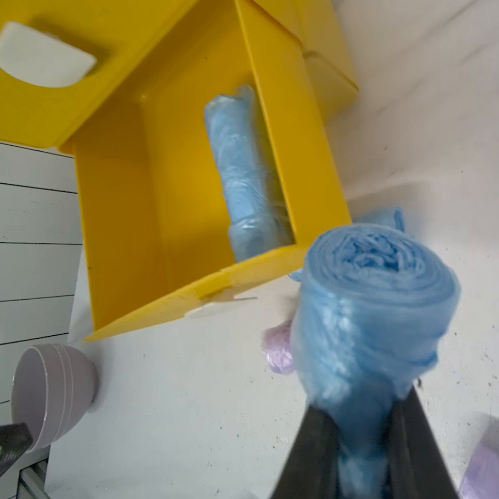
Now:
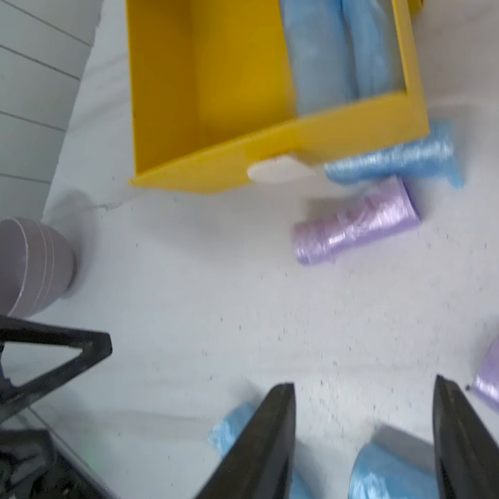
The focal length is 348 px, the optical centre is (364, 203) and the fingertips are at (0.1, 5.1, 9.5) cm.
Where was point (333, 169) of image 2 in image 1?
[291, 275]
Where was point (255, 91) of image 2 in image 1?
[205, 213]
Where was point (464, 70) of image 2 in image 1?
[408, 147]
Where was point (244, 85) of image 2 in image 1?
[195, 208]
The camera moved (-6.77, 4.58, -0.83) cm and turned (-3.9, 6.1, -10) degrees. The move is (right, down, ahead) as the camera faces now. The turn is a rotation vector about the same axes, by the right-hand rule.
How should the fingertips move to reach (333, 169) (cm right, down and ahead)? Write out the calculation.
Match in image 1: (291, 275)
Lens distortion: small
Corrected for the turn = (291, 275) rotated by (3.9, -6.1, 10) degrees = (243, 235)
Disparity in x = 243 - 333 = -90 px
Pixels from centre = 243 - 364 = -121 px
Depth = (focal length · move right - pixels from centre · move ahead) / disparity = (348 · (-6.77) - (-121) · (-0.83)) / (-90) = (-2355.96 - 100.43) / (-90) = -2456.39 / (-90) = 27.3 cm
Right of the camera ≈ -2.4 cm
Down from the camera ≈ -2.5 cm
From the fingertips = (right, down, depth) - fingertips = (-2.4, -2.5, 27.3) - (0.1, 5.1, 9.5) = (-2.5, -7.6, 17.8) cm
Between the fingers? no
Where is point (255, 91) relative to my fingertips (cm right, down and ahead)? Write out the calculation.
Match in image 1: (205, 213)
Lens distortion: small
Corrected for the turn = (205, 213) rotated by (3.9, -6.1, 10) degrees = (160, 156)
Disparity in x = 160 - 255 = -95 px
Pixels from centre = 160 - 364 = -204 px
Depth = (focal length · move right - pixels from centre · move ahead) / disparity = (348 · (-6.77) - (-204) · (-0.83)) / (-95) = (-2355.96 - 169.32) / (-95) = -2525.28 / (-95) = 26.6 cm
Right of the camera ≈ -8.3 cm
Down from the camera ≈ -8.0 cm
From the fingertips = (right, down, depth) - fingertips = (-8.3, -8.0, 26.6) - (0.1, 5.1, 9.5) = (-8.4, -13.1, 17.1) cm
Between the fingers? no
